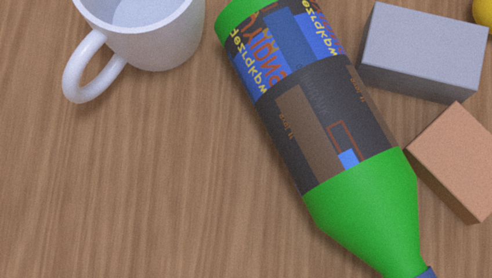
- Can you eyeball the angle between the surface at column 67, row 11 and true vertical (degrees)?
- Roughly 90 degrees
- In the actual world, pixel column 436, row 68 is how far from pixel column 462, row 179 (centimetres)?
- Roughly 7.2 cm
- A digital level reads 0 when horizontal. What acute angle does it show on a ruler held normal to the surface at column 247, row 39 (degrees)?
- Roughly 50 degrees
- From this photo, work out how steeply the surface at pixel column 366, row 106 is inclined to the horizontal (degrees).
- Roughly 42 degrees
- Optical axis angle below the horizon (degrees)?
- Roughly 77 degrees
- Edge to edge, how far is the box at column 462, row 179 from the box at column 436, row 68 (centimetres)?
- Roughly 0.4 cm
